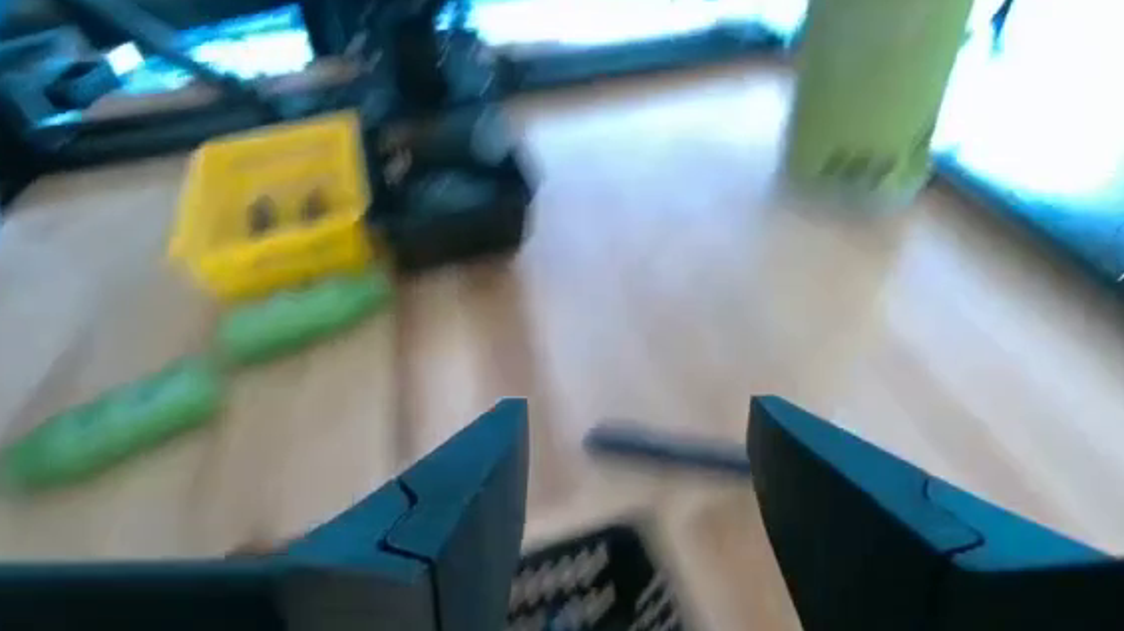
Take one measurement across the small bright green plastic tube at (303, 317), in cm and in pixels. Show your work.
Physical span ≈ 3.2 cm
Opposite edges: (295, 291), (312, 342)
Span in pixels = √((312 − 295)² + (342 − 291)²) = 54 px
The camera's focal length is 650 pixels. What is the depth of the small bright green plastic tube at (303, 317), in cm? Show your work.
Depth = focal length × physical span / span in pixels = 650 × 3.2 / 54 = 38.5 cm
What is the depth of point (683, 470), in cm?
30.7
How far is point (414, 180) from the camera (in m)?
0.469
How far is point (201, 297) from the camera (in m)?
0.431
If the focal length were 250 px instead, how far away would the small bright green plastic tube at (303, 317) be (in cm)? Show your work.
Depth = focal length × physical span / span in pixels = 250 × 3.2 / 54 = 14.8 cm
